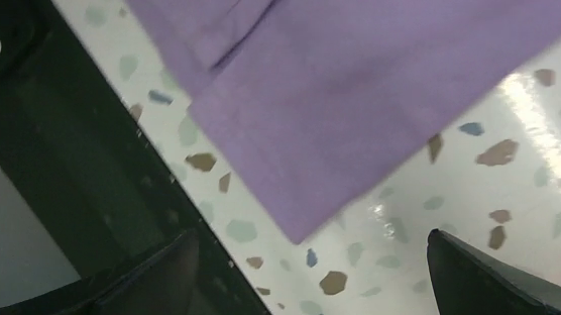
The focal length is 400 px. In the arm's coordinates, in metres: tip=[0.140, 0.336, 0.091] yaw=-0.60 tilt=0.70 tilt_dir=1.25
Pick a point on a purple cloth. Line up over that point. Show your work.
Purple cloth: pixel (322, 80)
Spot straight below the gripper: (346, 193)
Offset right in the picture ≈ -0.014 m
Offset up in the picture ≈ 0.062 m
Picture right, in the arm's axes = (cos(yaw), sin(yaw)) = (cos(-0.60), sin(-0.60)) = (0.825, -0.565)
Picture up, in the arm's axes = (-sin(yaw), cos(yaw)) = (0.565, 0.825)
Move = offset right · picture right + offset up · picture up = -0.014 · (0.825, -0.565) + 0.062 · (0.565, 0.825) = (0.023, 0.059) m
New position = tip + move = (0.140, 0.336) + (0.023, 0.059) = (0.163, 0.395) m
Distance to move = √(0.023² + 0.059²) = 0.063 m
Lined up to begin with (within 0.02 m)? 0.063 ≥ 0.02, so no
